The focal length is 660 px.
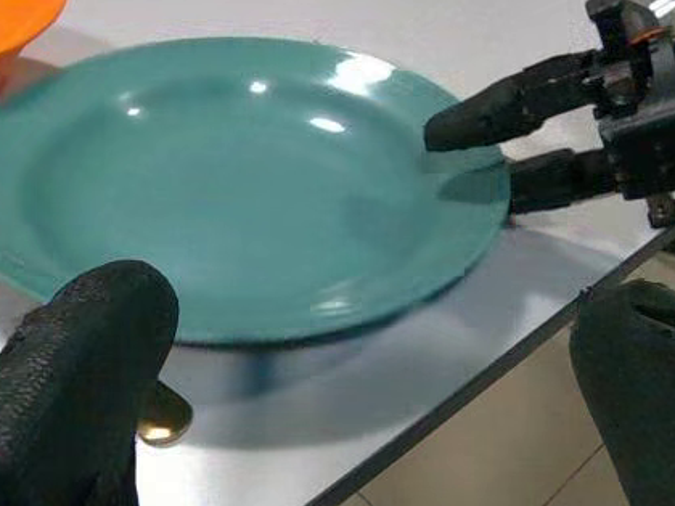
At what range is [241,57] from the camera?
334 mm

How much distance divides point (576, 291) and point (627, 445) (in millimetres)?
195

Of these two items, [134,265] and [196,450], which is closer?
[134,265]

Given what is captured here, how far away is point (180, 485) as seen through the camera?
0.636 feet

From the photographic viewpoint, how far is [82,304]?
0.258 feet

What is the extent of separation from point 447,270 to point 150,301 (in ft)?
0.496

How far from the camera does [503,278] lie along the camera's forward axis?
0.273 metres

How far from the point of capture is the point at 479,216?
25.5cm

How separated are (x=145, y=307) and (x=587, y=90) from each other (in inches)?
7.64

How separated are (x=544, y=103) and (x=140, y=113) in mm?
187

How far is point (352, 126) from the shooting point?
320 mm

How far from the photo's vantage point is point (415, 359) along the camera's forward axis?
237 millimetres

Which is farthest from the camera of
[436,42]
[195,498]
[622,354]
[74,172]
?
[436,42]

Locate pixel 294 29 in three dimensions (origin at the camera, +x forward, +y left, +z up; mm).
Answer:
(444, 29, 153)

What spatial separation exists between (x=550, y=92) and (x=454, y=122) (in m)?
0.040

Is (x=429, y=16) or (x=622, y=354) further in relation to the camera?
(x=429, y=16)

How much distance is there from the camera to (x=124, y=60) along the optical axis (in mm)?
318

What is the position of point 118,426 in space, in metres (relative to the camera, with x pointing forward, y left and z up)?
(0.077, 0.026, -0.021)

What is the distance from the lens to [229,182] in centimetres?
29.1

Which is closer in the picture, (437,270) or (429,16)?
(437,270)

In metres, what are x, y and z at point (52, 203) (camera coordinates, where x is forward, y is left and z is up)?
(0.256, 0.114, 0.020)

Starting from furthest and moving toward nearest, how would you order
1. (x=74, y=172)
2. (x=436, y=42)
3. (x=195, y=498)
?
(x=436, y=42), (x=74, y=172), (x=195, y=498)

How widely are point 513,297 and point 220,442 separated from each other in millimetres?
131
